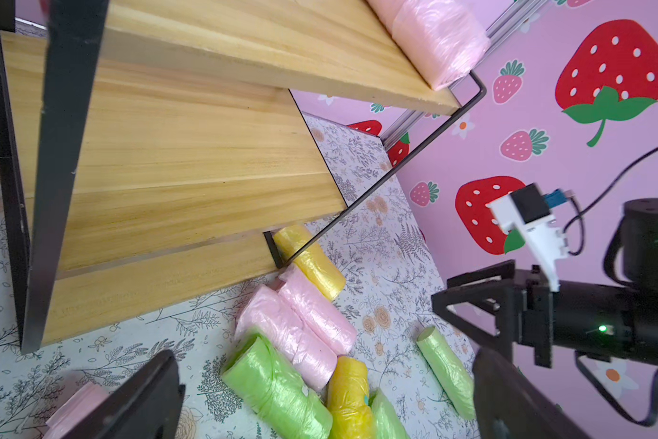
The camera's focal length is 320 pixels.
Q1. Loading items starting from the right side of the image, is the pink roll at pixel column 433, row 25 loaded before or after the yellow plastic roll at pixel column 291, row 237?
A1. before

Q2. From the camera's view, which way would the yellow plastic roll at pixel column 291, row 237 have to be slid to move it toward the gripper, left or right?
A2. right

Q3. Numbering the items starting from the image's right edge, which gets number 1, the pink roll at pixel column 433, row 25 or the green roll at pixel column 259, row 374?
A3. the pink roll

